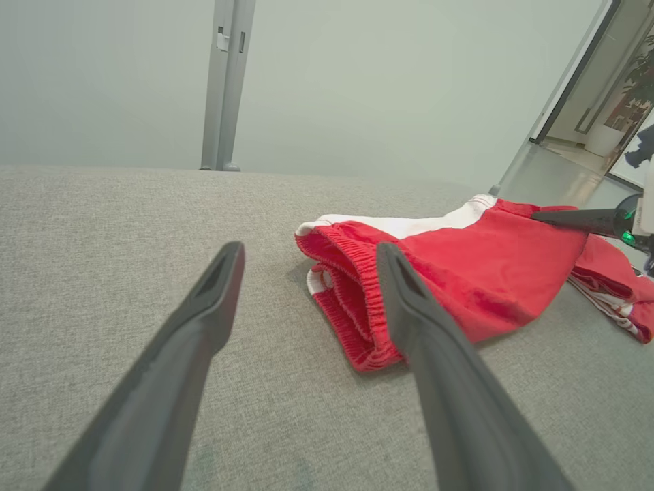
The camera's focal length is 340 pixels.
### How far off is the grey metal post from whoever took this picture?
Approx. 62 centimetres

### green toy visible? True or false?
False

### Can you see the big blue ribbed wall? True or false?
False

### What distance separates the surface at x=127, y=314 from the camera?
Approx. 19 centimetres

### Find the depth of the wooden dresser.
I don't see a wooden dresser.

